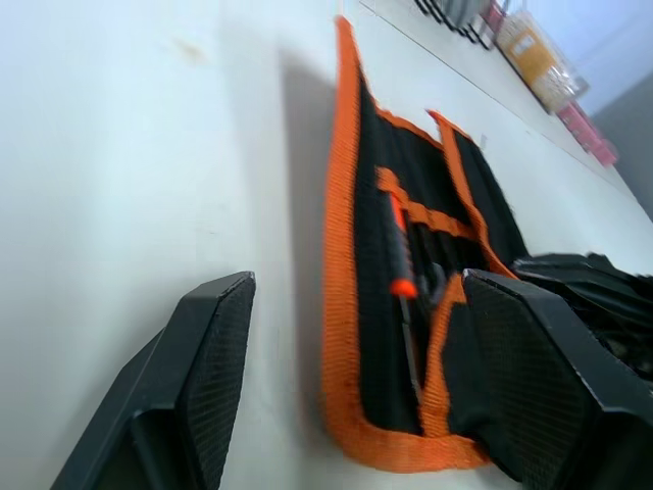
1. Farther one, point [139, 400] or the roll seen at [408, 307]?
the roll seen at [408, 307]
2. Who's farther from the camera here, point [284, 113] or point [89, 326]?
point [284, 113]
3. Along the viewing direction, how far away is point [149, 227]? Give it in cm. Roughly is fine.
around 10 centimetres
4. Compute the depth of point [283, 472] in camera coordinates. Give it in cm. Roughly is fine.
around 9 centimetres
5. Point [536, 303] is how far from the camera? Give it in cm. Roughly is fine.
around 7 centimetres
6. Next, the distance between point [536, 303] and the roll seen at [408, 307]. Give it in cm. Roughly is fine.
around 5 centimetres
